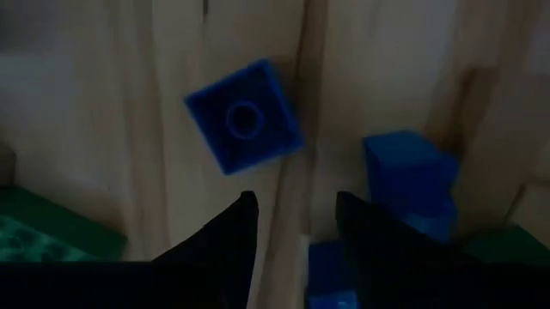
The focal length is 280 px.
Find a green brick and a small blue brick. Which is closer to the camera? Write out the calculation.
Green brick: pixel (46, 234), depth ≈ 13.6 cm
Small blue brick: pixel (239, 108), depth ≈ 10.4 cm
Comparison: 10.4 < 13.6
Closer: small blue brick
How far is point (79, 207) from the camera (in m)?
0.150
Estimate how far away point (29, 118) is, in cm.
13.4
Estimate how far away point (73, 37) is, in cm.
11.7
